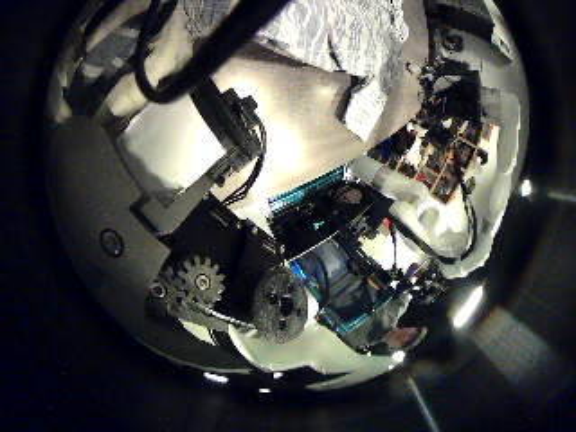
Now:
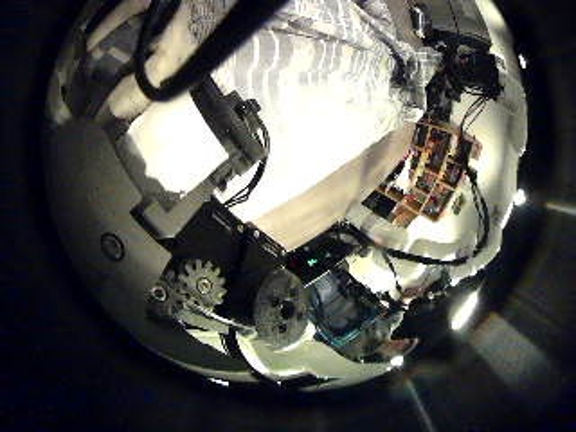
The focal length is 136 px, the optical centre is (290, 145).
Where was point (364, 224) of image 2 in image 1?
[376, 176]
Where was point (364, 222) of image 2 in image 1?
[376, 174]
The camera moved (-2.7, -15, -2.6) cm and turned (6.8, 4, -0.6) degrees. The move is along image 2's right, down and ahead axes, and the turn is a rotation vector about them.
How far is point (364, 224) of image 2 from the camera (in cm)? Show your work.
In image 1: (376, 176)
Lens distortion: too large to triangulate
Depth by eye ≈ 45.0 cm
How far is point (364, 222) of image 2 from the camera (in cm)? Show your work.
In image 1: (376, 174)
Lens distortion: too large to triangulate
Depth by eye ≈ 45.4 cm
